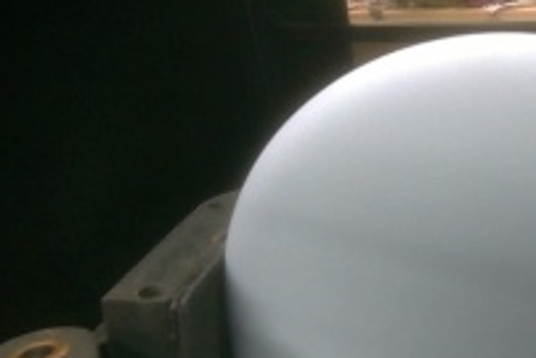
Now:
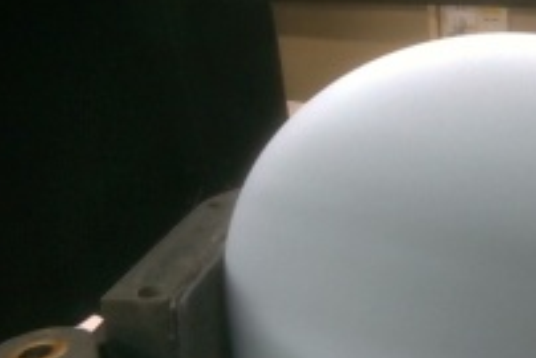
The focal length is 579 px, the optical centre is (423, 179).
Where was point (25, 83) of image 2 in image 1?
[141, 117]
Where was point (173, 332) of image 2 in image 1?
on the gripper
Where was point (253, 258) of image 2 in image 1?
on the gripper
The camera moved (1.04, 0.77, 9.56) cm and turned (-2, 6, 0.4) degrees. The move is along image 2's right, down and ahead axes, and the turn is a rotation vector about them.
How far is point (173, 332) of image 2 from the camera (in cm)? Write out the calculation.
Match in image 1: it moves with the camera, so can't triangulate
Estimated depth ≈ 6.9 cm
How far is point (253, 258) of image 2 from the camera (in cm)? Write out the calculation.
Match in image 1: it moves with the camera, so can't triangulate
Estimated depth ≈ 7.6 cm
